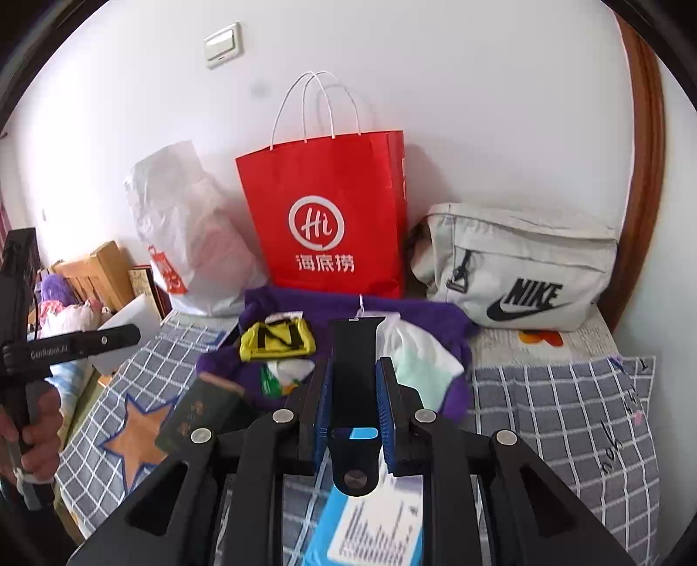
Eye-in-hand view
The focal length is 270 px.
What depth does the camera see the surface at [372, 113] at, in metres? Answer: 0.360 metres
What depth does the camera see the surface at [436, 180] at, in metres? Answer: 0.407 metres
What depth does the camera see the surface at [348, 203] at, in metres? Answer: 0.340 metres
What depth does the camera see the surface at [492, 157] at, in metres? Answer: 0.357 metres
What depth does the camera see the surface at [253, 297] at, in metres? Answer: 0.437 metres
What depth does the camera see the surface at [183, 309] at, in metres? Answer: 0.487 metres
